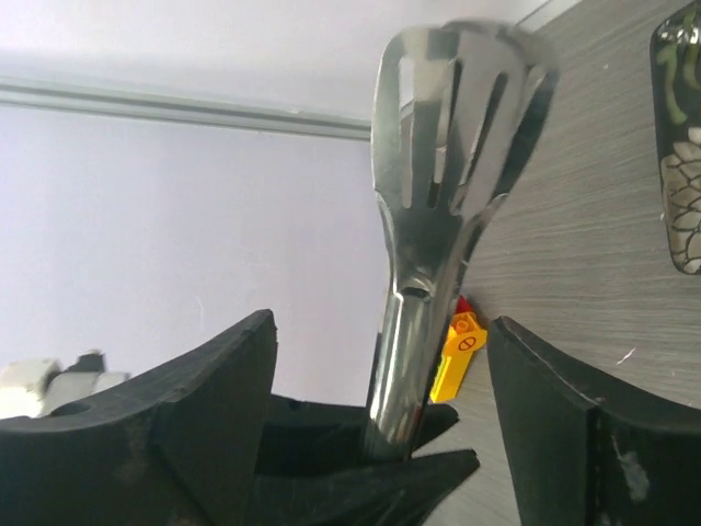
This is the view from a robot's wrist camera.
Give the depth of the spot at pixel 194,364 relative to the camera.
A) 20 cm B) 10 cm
B)
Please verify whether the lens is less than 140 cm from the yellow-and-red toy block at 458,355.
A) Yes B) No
A)
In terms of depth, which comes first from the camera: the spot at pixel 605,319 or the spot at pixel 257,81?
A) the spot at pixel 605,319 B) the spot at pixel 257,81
A)
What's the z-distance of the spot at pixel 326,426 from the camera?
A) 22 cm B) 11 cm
A)
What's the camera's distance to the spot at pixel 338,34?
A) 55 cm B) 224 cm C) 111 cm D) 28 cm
A)
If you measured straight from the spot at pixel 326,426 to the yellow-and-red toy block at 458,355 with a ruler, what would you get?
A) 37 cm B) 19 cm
A)
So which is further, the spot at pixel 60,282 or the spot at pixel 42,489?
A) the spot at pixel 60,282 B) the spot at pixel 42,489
A)
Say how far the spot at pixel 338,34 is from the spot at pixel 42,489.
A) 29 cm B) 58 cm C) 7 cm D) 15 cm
B)
